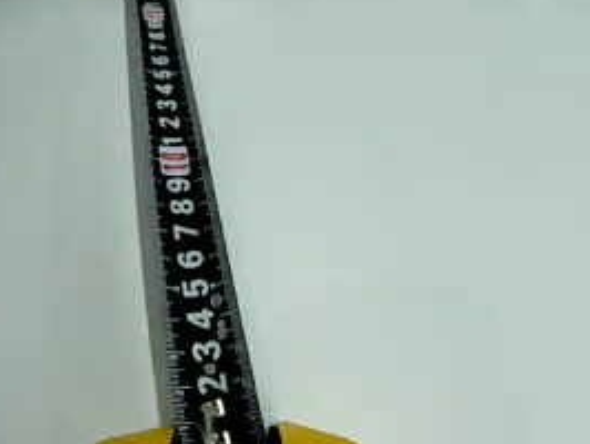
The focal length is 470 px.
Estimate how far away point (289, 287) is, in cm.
15.6
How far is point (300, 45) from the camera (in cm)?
23.0
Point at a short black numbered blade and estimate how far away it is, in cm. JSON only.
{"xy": [198, 334], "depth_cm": 13.6}
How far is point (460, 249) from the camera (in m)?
0.17
